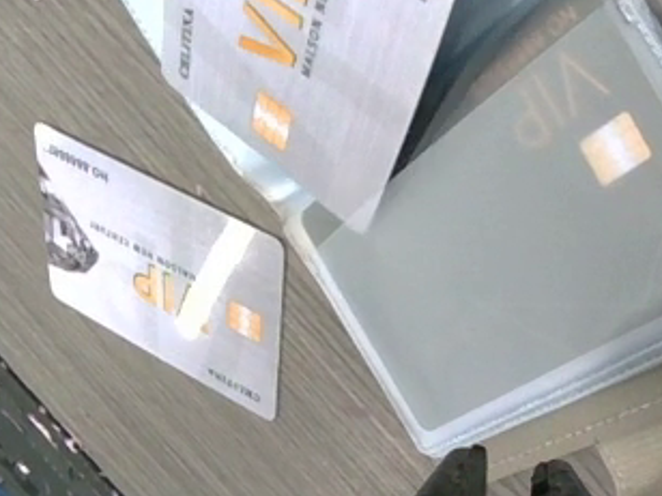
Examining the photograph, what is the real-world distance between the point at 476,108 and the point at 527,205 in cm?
1.9

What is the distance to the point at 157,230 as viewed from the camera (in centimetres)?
24.9

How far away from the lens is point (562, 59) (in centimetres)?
15.1

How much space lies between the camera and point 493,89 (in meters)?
0.160

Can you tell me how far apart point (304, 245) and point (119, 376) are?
103 millimetres

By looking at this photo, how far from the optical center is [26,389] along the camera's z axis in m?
0.326

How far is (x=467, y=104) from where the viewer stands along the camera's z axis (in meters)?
0.165

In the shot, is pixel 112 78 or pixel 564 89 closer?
pixel 564 89

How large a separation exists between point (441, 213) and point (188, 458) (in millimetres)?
140

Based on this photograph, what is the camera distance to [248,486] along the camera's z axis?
0.873 feet

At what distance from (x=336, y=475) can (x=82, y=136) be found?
10.7 centimetres

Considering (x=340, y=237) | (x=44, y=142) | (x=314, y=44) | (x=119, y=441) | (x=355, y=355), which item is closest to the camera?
(x=314, y=44)

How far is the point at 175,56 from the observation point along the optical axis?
20.0 cm

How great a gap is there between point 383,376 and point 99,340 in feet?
0.375

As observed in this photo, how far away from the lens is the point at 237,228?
0.754ft

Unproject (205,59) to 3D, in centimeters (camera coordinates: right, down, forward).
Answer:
(-2.3, -3.6, 19.4)

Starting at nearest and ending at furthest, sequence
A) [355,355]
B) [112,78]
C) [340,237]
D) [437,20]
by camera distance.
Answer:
1. [437,20]
2. [340,237]
3. [355,355]
4. [112,78]

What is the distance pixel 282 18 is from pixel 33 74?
0.360 ft

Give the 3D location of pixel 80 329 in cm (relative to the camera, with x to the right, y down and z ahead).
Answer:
(-7.1, 2.5, 29.1)

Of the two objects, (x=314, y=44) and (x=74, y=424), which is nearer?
(x=314, y=44)

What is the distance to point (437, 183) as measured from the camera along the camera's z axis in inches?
6.85

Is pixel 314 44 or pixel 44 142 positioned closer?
pixel 314 44

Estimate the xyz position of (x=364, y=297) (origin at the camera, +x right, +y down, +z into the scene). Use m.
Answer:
(0.007, 0.011, 0.198)
